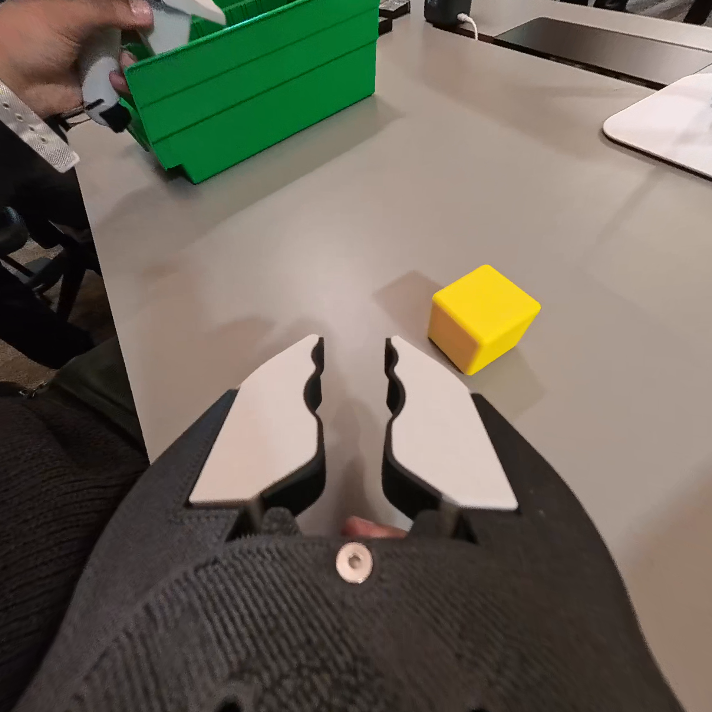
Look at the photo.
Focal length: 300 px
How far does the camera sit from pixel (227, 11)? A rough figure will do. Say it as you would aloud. Thirty-nine centimetres
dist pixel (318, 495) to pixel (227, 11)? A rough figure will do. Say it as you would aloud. Sixty centimetres
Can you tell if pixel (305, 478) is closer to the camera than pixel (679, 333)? Yep
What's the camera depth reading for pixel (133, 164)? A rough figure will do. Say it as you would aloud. Thirty-eight centimetres
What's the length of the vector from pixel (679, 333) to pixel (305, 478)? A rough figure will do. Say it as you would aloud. Twenty-four centimetres
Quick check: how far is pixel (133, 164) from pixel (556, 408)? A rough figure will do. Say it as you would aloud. Fifty-two centimetres
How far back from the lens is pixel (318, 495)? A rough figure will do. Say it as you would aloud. Eight centimetres
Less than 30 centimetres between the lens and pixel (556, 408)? Yep
